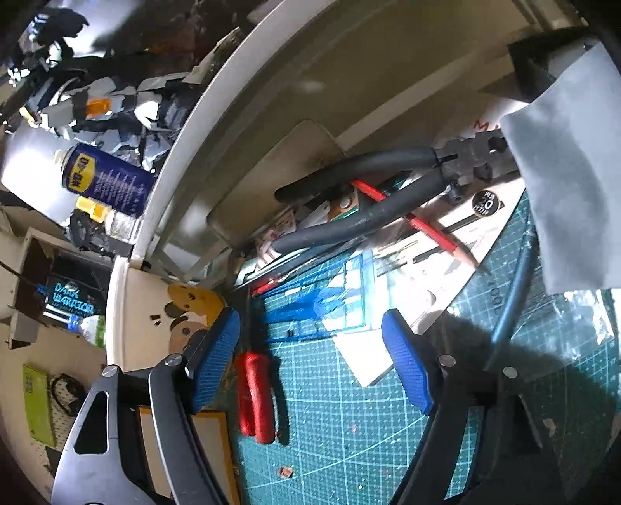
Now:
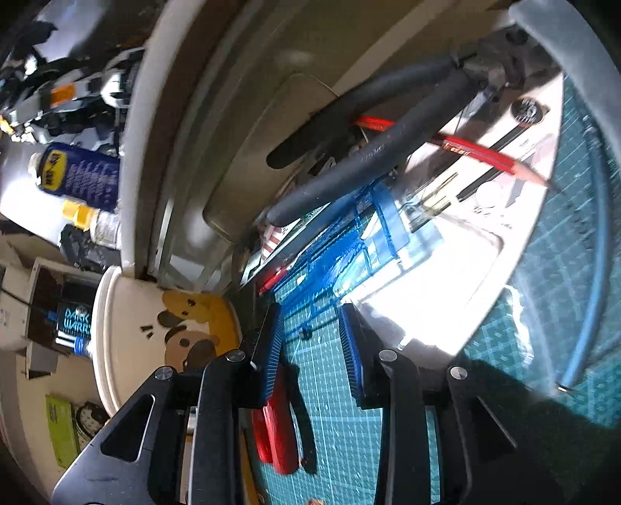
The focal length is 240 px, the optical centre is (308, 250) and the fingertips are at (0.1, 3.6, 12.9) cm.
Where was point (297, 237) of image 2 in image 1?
[290, 260]
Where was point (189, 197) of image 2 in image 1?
[195, 201]
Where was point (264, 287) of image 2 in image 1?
[256, 291]
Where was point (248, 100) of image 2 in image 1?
[261, 131]
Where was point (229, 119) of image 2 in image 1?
[242, 143]
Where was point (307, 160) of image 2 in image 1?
[306, 197]
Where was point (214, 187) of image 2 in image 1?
[220, 199]
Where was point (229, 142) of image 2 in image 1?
[238, 164]
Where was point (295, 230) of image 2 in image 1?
[290, 254]
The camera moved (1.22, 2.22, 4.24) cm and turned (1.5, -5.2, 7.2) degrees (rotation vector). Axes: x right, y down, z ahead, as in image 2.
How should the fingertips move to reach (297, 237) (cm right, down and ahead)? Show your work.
Same point in image 1: (290, 260)
Lens distortion: small
With the camera's turn undone = (290, 260) rotated by (-1.5, 5.2, -7.2) degrees = (314, 267)
Parallax in y = 267 - 237 = 30 px
Pixels from centre = 267 - 250 = 17 px
Depth = (focal length * move down - pixels from centre * move ahead) / parallax = (240 * 2.22 - 17 * 4.24) / 30 = (532.8 - 72.08) / 30 = 460.72 / 30 = 15.4 cm
Right of the camera = (x - centre x) * depth / focal length = (297 - 308) * 15.4 / 240 = -0.7 cm
Down from the camera = (y - centre y) * depth / focal length = (237 - 250) * 15.4 / 240 = -0.8 cm
From the fingertips = (right, down, depth) - fingertips = (-0.7, -0.8, 15.4) - (0.1, 3.6, 12.9) = (-0.8, -4.4, 2.5) cm
Would closing now pinch that exact spot? no
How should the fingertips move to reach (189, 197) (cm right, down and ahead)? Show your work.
Same point in image 1: (195, 201)
Lens distortion: large, but it has little effect on this depth
With the camera's turn undone = (195, 201) rotated by (-1.5, 5.2, -7.2) degrees = (216, 222)
Parallax in x = 216 - 189 = 27 px
Pixels from centre = 216 - 308 = -92 px
Depth = (focal length * move right - pixels from centre * move ahead) / parallax = (240 * 1.22 - (-92) * 4.24) / 27 = (292.8 - (-390.08)) / 27 = 682.88 / 27 = 25.3 cm
Right of the camera ≈ -14.0 cm
Down from the camera ≈ -6.1 cm
From the fingertips = (right, down, depth) - fingertips = (-14.0, -6.1, 25.3) - (0.1, 3.6, 12.9) = (-14.1, -9.7, 12.4) cm
Would closing now pinch that exact spot? no
